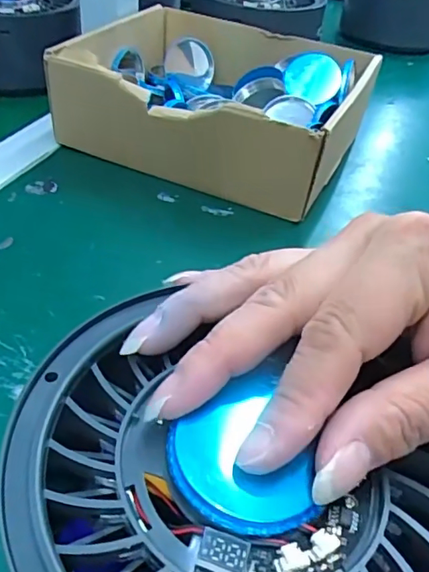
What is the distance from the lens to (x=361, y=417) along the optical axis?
146 millimetres

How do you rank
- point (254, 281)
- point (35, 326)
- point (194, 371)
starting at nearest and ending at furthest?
point (194, 371) → point (254, 281) → point (35, 326)

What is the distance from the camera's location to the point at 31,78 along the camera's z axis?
473 mm

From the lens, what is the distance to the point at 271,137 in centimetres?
33.1

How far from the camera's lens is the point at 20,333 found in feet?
0.87

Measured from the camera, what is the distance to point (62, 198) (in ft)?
1.18

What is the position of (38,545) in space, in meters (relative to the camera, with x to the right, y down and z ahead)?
(-0.043, 0.064, 0.128)

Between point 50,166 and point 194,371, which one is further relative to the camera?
point 50,166

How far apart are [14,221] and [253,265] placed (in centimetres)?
21.1

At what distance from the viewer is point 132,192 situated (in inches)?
14.91

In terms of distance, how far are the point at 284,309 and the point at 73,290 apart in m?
0.17

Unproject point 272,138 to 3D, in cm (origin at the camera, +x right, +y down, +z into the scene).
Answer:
(3.6, -9.2, 33.1)

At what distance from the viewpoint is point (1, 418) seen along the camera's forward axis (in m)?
0.23

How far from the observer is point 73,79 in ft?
1.22

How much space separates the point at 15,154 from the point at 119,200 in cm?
9.3

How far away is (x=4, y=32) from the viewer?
44.7cm

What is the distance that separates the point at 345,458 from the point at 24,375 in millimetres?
164

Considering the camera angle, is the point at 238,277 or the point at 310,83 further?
the point at 310,83

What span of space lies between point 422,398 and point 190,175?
26.8 centimetres

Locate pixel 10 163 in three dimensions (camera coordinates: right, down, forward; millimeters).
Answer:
(-149, -90, 382)

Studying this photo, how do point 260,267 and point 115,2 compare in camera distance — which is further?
point 115,2

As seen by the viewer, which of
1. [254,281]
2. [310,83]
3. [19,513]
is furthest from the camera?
[310,83]

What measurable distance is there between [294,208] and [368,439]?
234 mm
